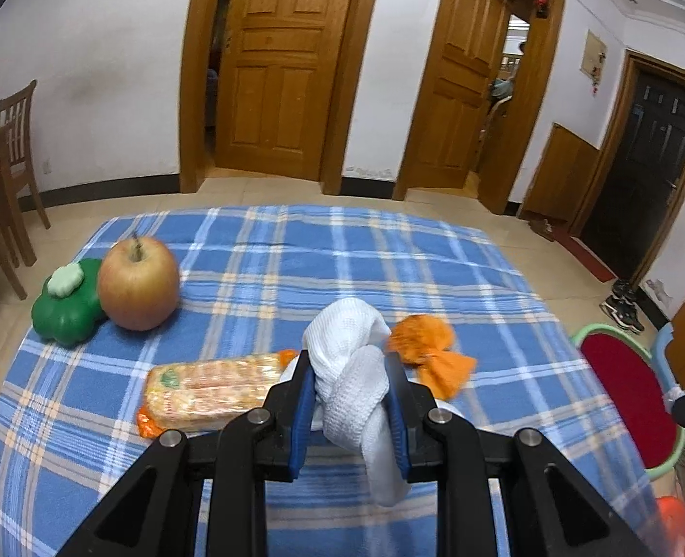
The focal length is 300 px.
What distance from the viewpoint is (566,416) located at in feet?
0.58

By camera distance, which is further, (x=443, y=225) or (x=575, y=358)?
(x=443, y=225)

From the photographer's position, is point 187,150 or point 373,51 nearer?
point 373,51

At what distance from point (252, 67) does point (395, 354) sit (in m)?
2.04

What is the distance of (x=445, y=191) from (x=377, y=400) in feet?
7.93

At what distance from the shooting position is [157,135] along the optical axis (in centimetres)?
131.9

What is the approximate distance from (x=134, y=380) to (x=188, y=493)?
0.15m

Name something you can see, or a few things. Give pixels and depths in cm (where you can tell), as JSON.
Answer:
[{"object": "blue plaid tablecloth", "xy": [308, 263], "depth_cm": 28.4}, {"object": "knotted white cloth", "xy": [352, 375], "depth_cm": 9.7}, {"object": "cracker packet", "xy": [211, 391], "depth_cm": 14.7}, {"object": "crumpled orange wrapper", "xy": [430, 355], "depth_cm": 19.8}, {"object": "green clover-shaped container", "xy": [67, 309]}, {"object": "apple", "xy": [138, 289], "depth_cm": 16.3}]

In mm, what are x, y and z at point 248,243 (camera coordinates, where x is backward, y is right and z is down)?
(-295, -96, -36)

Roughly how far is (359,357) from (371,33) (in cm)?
171.7

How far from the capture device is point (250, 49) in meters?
1.42

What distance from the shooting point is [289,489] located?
0.420 ft

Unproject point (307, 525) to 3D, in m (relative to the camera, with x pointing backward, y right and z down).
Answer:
(-0.113, -0.019, 0.125)

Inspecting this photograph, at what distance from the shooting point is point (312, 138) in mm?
1752

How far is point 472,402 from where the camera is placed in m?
0.19

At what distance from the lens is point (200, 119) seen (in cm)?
146.5

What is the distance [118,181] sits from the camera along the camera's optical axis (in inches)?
55.56

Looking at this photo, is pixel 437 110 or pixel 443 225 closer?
pixel 443 225
